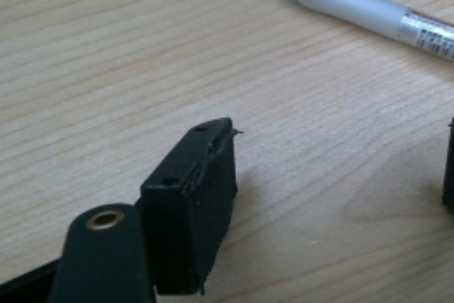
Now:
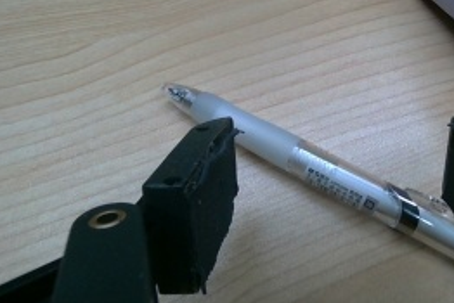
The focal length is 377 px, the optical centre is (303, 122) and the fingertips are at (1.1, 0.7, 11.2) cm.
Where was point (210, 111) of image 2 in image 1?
out of view
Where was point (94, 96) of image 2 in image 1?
out of view
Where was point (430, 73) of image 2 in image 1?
out of view
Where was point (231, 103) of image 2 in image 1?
out of view
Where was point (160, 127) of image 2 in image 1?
[268, 13]
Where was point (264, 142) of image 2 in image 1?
[373, 17]
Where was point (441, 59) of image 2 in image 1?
out of view
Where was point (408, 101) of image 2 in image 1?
out of view
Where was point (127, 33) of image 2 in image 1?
out of view
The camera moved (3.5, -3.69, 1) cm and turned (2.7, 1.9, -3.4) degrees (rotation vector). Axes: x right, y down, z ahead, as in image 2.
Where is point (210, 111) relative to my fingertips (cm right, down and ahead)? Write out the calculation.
Same point in image 1: out of view, so can't triangulate
Depth ≈ 12.6 cm
Right of the camera = (x - centre x) · depth / focal length = (210 - 303) · 12.6 / 377 = -3.1 cm
Down from the camera = (y - centre y) · depth / focal length = (111 - 122) · 12.6 / 377 = -0.4 cm
From the fingertips = (right, down, depth) - fingertips = (-3.1, -0.4, 12.6) - (1.1, 0.7, 11.2) = (-4.2, -1.1, 1.4) cm
Between the fingers? no
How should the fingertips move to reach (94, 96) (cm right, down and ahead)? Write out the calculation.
Same point in image 1: out of view, so can't triangulate
Depth ≈ 13.8 cm
Right of the camera = (x - centre x) · depth / focal length = (94 - 303) · 13.8 / 377 = -7.7 cm
Down from the camera = (y - centre y) · depth / focal length = (96 - 122) · 13.8 / 377 = -1.0 cm
From the fingertips = (right, down, depth) - fingertips = (-7.7, -1.0, 13.8) - (1.1, 0.7, 11.2) = (-8.8, -1.7, 2.6) cm
Between the fingers? no
